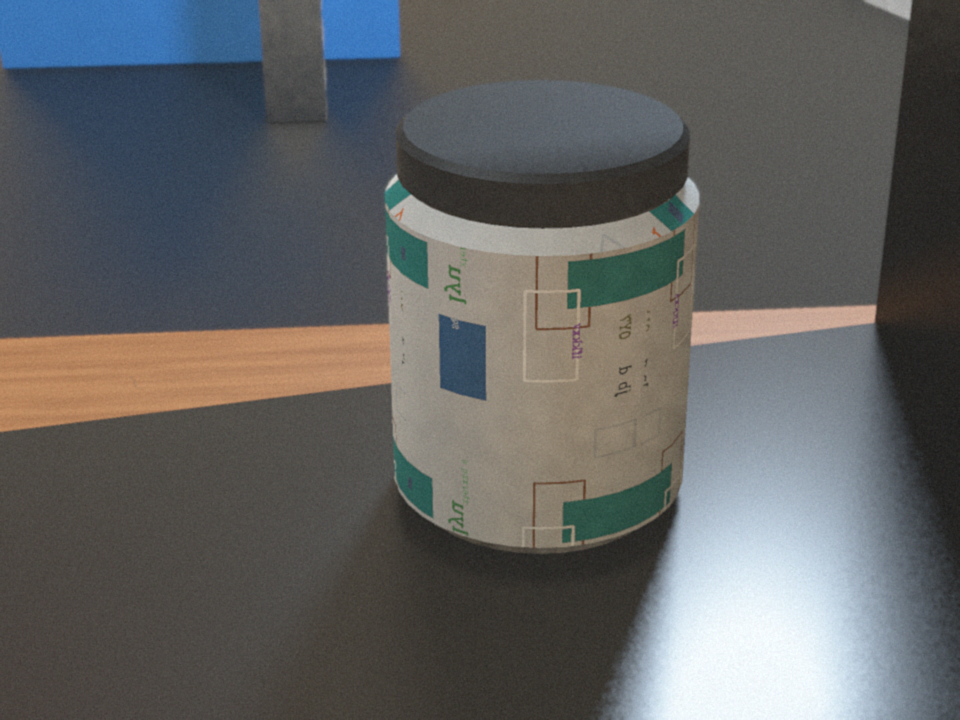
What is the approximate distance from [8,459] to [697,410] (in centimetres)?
21.9

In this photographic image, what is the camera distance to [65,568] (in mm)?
461

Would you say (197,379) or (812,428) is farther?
(197,379)

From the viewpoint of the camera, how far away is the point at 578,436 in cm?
44.3

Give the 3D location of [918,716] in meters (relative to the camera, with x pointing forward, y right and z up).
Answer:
(0.403, 0.107, -0.087)

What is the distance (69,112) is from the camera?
10.433 ft

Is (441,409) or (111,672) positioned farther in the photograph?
(441,409)

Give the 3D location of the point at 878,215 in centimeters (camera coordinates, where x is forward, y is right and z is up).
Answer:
(270.1, 65.0, 23.6)

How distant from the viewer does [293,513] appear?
485mm

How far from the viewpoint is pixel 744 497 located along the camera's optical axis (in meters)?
0.492

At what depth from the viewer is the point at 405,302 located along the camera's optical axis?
17.60 inches

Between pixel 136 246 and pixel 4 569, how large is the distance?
219.4 centimetres

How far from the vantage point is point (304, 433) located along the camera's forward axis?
0.527 meters

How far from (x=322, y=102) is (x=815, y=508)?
269.6cm

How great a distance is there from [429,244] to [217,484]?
11.8 cm

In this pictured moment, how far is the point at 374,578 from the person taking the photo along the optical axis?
1.495 ft

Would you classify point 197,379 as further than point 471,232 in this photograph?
Yes

